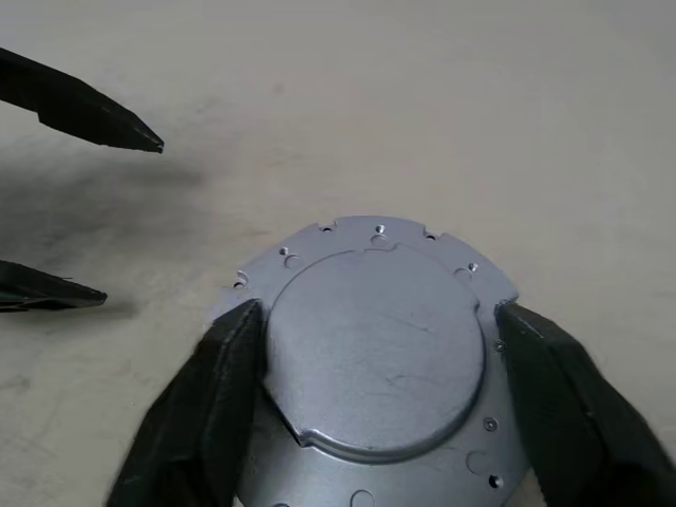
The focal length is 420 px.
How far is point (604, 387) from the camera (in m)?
0.07
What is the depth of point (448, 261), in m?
0.12
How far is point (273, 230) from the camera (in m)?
0.17
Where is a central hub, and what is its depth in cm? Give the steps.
Position in the image: (376, 342)
Endpoints: (268, 352), (483, 352)
Apparent span = 483 - 268 = 215 px
Physical span: about 5.0 cm
Depth = focal length * physical span / apparent span = 420 * 5.0 / 215 = 9.8 cm
